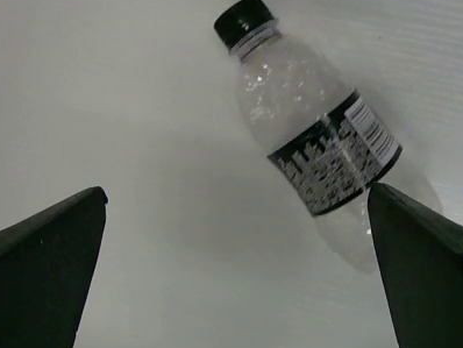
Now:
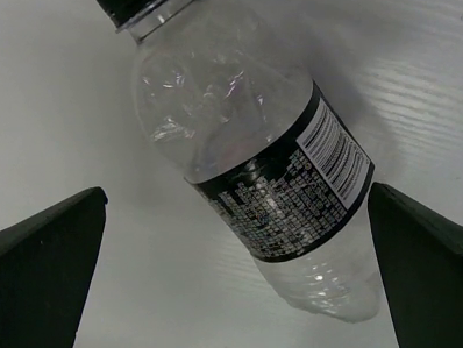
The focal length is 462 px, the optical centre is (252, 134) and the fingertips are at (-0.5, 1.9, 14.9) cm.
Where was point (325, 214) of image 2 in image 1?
[366, 167]
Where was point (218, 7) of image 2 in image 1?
[290, 39]
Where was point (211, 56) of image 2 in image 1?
[285, 69]
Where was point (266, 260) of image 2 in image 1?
[323, 212]
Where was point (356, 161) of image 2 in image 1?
[388, 138]
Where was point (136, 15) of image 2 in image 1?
[239, 42]
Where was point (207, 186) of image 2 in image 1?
[281, 152]
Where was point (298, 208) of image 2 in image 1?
[347, 161]
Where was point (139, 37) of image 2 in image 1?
[241, 56]
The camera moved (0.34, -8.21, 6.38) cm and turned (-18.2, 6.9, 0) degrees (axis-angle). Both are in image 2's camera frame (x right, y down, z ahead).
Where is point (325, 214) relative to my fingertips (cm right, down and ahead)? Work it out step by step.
In image 1: (366, 167)
Lens distortion: small
Corrected for the turn = (366, 167) rotated by (18.2, -6.9, 0) degrees = (310, 19)
Parallax in y = 19 - 214 = -195 px
Pixels from centre = 19 - 134 = -115 px
Depth = (focal length × move down - pixels from centre × move ahead) / parallax = (462 × (-8.21) - (-115) × 6.38) / (-195) = (-3793.02 - (-733.7)) / (-195) = -3059.32 / (-195) = 15.7 cm
Right of the camera = (x - centre x) × depth / focal length = (325 - 252) × 15.7 / 462 = 2.5 cm
Down from the camera = (y - centre y) × depth / focal length = (214 - 134) × 15.7 / 462 = 2.7 cm
From the fingertips = (right, down, depth) - fingertips = (2.5, 2.7, 15.7) - (-0.5, 1.9, 14.9) = (3.0, 0.8, 0.8) cm
If I closed now, would that point be between the fingertips? maybe
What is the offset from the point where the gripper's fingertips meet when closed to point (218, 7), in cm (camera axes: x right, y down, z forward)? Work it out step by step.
In image 1: (290, 39)
Lens distortion: small
Corrected for the turn = (290, 39) rotated by (18.2, -6.9, 0) degrees = (235, -130)
Parallax in y = -130 - 7 = -137 px
Pixels from centre = -130 - 134 = -264 px
Depth = (focal length × move down - pixels from centre × move ahead) / parallax = (462 × (-8.21) - (-264) × 6.38) / (-137) = (-3793.02 - (-1684.32)) / (-137) = -2108.7 / (-137) = 15.4 cm
Right of the camera = (x - centre x) × depth / focal length = (218 - 252) × 15.4 / 462 = -1.1 cm
Down from the camera = (y - centre y) × depth / focal length = (7 - 134) × 15.4 / 462 = -4.2 cm
From the fingertips = (right, down, depth) - fingertips = (-1.1, -4.2, 15.4) - (-0.5, 1.9, 14.9) = (-0.6, -6.1, 0.5) cm
If I closed now, would that point be between the fingertips? no
